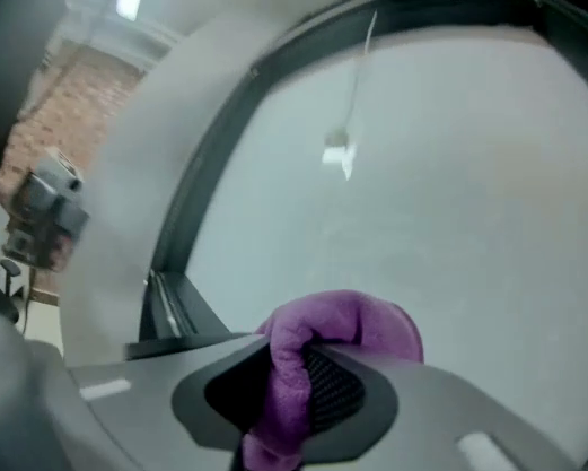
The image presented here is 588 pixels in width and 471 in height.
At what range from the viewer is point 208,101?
1.543ft

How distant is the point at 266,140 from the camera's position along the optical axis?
1.170 feet

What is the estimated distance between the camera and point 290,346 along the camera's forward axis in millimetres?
83

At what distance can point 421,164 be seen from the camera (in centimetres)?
15.3

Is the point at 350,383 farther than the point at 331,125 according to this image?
No

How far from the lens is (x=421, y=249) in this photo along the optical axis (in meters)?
0.13

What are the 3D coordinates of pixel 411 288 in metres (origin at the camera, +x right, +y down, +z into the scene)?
(0.103, 0.044, 0.128)

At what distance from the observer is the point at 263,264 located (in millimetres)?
242

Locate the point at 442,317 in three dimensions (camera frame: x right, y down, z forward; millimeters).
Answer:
(122, 64, 104)

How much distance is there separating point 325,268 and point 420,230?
0.10m

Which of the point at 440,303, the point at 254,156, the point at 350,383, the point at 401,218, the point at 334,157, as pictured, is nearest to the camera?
the point at 350,383

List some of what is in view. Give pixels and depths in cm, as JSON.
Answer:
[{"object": "cloth", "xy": [290, 384], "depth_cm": 7.5}]

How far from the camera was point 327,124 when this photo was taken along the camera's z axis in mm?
258

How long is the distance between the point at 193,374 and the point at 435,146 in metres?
0.27

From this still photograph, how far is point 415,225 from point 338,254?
8.3cm

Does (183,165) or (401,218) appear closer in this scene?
(401,218)

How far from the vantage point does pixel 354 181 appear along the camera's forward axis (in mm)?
196

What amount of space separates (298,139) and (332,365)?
1.065ft
